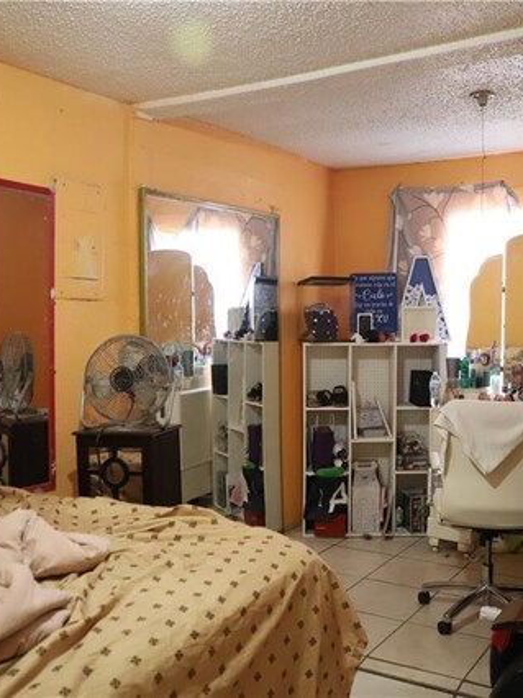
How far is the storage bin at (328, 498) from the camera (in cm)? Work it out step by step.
Edge pixels: (325, 467), (325, 519)
Actual size ≈ 32.7 cm
Size in the image = 519 - 467 = 52 px
Focal length ≈ 700 px
Depth = focal length × actual size / size in the image = 700 × 32.7 / 52 = 440.2 cm
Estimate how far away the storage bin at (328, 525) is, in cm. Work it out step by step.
Edge pixels: (314, 525), (347, 525)
Actual size ≈ 21.0 cm
Size in the image = 347 - 314 = 33 px
Depth = focal length × actual size / size in the image = 700 × 21.0 / 33 = 445.5 cm
